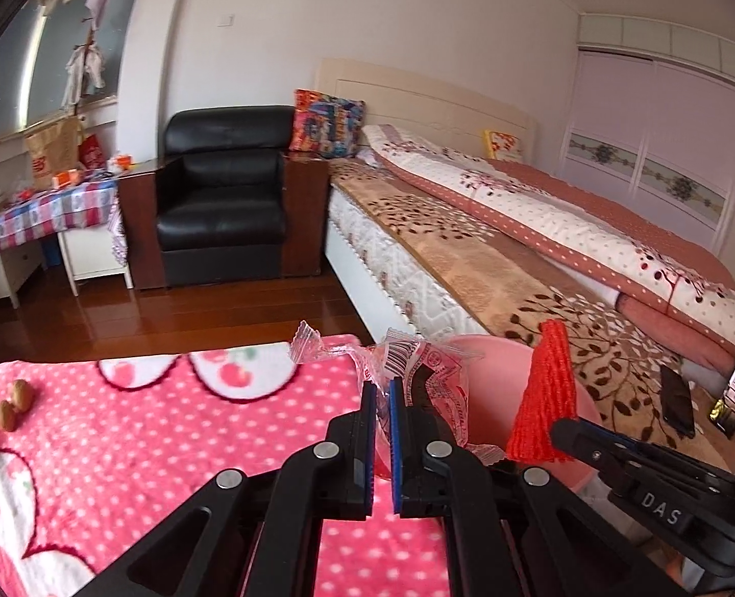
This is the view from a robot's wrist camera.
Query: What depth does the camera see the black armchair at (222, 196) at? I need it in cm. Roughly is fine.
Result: 126 centimetres.
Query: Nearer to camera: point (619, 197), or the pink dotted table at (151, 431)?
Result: The pink dotted table at (151, 431).
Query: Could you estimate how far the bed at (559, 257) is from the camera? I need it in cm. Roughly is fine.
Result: 60 centimetres.
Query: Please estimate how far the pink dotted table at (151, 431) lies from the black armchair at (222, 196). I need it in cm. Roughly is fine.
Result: 127 centimetres.
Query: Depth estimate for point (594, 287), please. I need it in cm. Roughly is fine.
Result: 53 centimetres.
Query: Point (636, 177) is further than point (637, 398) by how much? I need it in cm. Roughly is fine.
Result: 142 centimetres.
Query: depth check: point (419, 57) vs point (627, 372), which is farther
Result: Point (419, 57).
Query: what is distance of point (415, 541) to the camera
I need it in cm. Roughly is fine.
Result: 18 centimetres.
